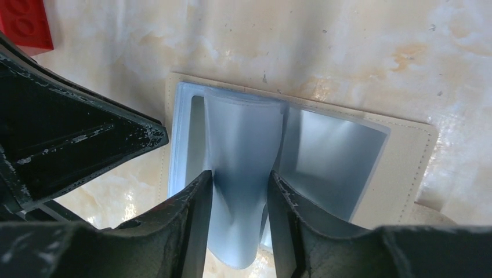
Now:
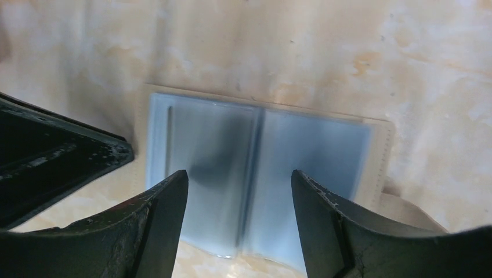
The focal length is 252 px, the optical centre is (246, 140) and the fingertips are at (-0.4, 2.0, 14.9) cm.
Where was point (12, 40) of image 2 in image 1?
[64, 28]
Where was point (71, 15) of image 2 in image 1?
[111, 4]
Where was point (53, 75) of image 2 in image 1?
[96, 61]
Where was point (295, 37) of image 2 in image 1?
[328, 26]
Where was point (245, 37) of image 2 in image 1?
[274, 26]
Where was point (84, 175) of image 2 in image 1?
[120, 154]
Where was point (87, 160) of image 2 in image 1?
[124, 140]
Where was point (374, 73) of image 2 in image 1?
[419, 68]
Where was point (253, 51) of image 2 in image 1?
[282, 41]
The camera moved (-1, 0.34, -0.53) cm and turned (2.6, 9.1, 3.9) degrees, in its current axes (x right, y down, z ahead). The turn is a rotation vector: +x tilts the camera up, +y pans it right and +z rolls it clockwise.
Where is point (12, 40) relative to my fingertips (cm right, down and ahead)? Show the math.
In image 1: (64, 28)
Lens distortion: small
Without the rotation = (64, 28) rotated by (-2.6, -9.1, -3.9) degrees = (-9, 42)
Disparity in x = -9 − 12 = -21 px
Pixels from centre = -9 − 246 = -255 px
Depth = (focal length × move right − pixels from centre × move ahead) ÷ disparity = (252 × (-1) − (-255) × (-0.53)) ÷ (-21) = (-252 − 135.15) ÷ (-21) = -387.15 ÷ (-21) = 18.4 cm
Right of the camera ≈ -17.3 cm
Down from the camera ≈ -7.4 cm
From the fingertips = (right, down, depth) − fingertips = (-17.3, -7.4, 18.4) − (-0.4, 2.0, 14.9) = (-16.9, -9.4, 3.5) cm
Is that point where the fingertips would close? no
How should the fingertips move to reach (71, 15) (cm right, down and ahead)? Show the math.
In image 1: (111, 4)
Lens distortion: small
Without the rotation = (111, 4) rotated by (-2.6, -9.1, -3.9) degrees = (49, 16)
Disparity in x = 49 − 71 = -22 px
Pixels from centre = 49 − 246 = -197 px
Depth = (focal length × move right − pixels from centre × move ahead) ÷ disparity = (252 × (-1) − (-197) × (-0.53)) ÷ (-22) = (-252 − 104.41) ÷ (-22) = -356.41 ÷ (-22) = 16.2 cm
Right of the camera ≈ -11.5 cm
Down from the camera ≈ -8.2 cm
From the fingertips = (right, down, depth) − fingertips = (-11.5, -8.2, 16.2) − (-0.4, 2.0, 14.9) = (-11.1, -10.2, 1.3) cm
Is that point where the fingertips would close? no
